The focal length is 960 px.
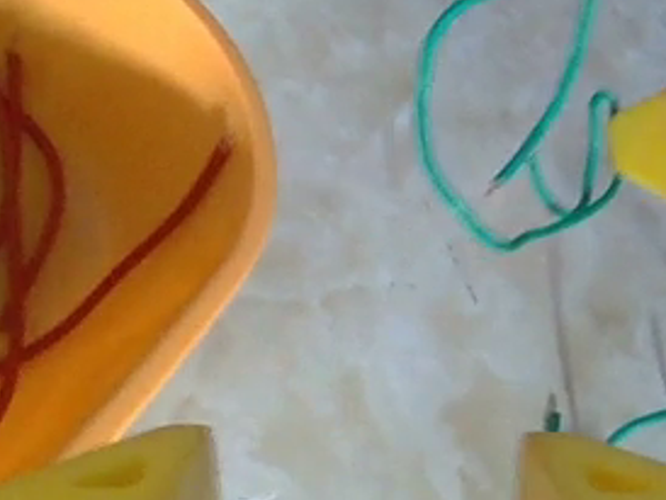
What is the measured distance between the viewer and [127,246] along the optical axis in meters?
0.239

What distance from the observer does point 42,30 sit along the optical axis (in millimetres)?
230

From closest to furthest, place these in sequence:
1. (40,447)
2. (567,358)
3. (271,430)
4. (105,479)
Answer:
1. (105,479)
2. (40,447)
3. (271,430)
4. (567,358)

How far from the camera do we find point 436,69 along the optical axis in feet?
1.180

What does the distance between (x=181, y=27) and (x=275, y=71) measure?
10.1cm

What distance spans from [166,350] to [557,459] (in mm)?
102

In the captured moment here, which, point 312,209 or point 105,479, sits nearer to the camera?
point 105,479

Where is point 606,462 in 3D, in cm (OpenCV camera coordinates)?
(2.4, 1.8, 8.5)

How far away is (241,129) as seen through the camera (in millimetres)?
209

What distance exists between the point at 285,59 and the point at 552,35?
15.5 centimetres

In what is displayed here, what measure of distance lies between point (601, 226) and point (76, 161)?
217 mm

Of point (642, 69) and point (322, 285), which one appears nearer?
point (322, 285)

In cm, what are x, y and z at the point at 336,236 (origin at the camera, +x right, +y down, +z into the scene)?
(0.1, -0.5, 29.8)

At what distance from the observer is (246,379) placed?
261 millimetres

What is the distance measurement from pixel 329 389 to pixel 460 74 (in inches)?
5.92

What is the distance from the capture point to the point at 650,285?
15.01 inches

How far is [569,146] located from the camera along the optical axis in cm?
38.8

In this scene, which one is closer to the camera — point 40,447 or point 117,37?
point 40,447

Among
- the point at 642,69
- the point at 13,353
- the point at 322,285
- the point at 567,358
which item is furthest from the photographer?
the point at 642,69

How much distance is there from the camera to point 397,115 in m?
0.336

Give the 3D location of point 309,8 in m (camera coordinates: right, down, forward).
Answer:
(-0.008, -0.086, 0.333)

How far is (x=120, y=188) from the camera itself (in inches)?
9.49

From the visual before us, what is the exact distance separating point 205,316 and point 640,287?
241 mm
